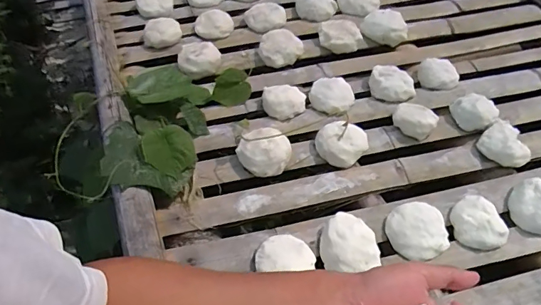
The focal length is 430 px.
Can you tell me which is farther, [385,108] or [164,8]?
[164,8]

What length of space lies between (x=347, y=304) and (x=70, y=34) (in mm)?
2199

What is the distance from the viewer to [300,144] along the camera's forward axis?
29.09 inches

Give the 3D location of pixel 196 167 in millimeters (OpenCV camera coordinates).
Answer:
(-121, 24, 699)

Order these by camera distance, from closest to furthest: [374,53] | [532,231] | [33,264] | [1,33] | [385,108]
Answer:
[33,264]
[532,231]
[385,108]
[374,53]
[1,33]

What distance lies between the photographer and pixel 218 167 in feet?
2.317

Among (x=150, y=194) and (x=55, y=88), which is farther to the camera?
(x=55, y=88)

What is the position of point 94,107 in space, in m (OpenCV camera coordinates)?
(-0.296, -0.076, 0.723)

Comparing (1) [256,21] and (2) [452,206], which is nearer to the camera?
(2) [452,206]

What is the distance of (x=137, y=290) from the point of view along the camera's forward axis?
1.209ft

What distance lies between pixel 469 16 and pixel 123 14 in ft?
2.591

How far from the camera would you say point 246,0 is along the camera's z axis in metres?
0.983

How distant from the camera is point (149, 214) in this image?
1.951 feet

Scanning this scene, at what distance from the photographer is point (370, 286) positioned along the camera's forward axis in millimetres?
379

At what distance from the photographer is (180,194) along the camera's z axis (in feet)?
2.183

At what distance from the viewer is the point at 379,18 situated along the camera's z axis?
89.8 cm

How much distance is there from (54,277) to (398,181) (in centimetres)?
52.4

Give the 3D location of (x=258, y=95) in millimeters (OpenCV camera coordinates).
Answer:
(-23, -106, 805)

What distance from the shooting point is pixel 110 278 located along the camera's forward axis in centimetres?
37.0

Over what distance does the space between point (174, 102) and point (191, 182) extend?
153mm

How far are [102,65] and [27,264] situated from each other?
0.543 metres

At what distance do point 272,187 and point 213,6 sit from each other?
508mm

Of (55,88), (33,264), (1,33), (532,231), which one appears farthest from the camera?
(55,88)
